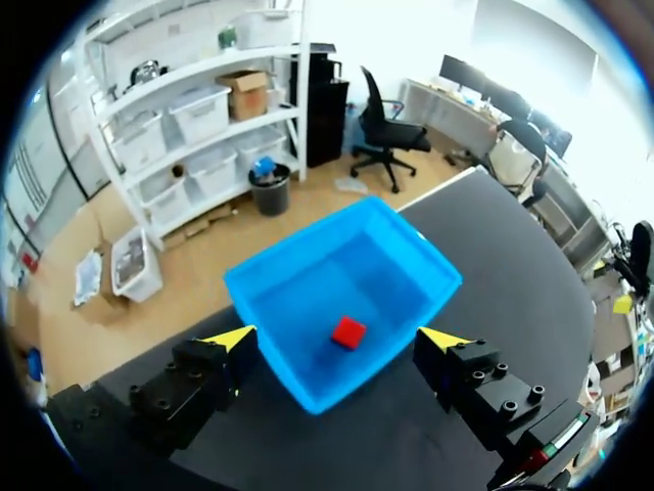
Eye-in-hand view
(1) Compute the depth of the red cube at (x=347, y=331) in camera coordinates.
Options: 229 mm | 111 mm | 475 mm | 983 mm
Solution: 229 mm
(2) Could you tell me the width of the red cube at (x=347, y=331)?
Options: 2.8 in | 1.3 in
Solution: 1.3 in
